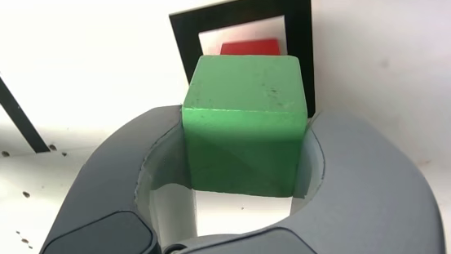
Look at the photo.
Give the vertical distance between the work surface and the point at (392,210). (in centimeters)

about 18.3 cm

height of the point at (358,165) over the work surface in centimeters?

about 16.9 cm

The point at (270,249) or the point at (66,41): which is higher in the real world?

the point at (270,249)

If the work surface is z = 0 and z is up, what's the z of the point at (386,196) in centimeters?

about 17.9 cm

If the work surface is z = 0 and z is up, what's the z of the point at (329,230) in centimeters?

about 18.9 cm

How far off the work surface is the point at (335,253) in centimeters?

about 19.4 cm

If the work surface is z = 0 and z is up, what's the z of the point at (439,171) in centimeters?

about 0.0 cm

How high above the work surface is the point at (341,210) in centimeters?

about 18.4 cm

